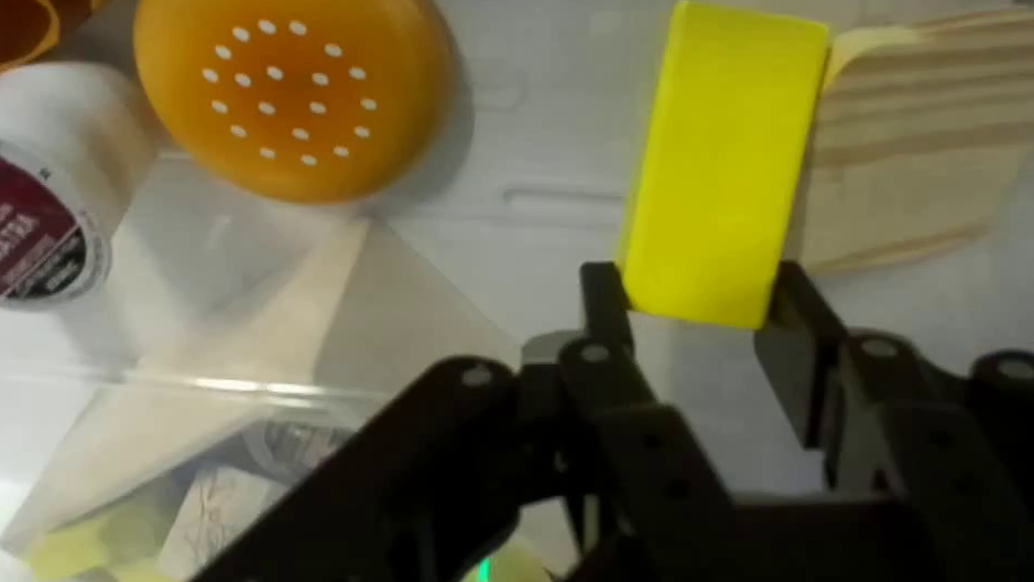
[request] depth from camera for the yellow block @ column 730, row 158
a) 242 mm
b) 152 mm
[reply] b) 152 mm
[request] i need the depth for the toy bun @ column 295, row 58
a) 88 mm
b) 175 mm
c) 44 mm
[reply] b) 175 mm
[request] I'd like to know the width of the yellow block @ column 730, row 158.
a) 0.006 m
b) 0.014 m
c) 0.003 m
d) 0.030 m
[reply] d) 0.030 m
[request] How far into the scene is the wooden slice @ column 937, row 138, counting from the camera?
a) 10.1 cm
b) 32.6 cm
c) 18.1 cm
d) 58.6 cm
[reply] c) 18.1 cm
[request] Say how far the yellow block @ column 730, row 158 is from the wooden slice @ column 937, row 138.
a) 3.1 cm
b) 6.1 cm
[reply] b) 6.1 cm
